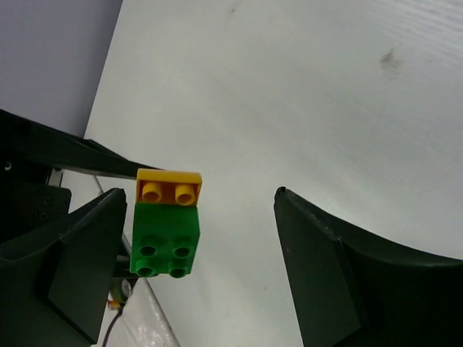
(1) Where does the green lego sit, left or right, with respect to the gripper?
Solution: I'd say left.
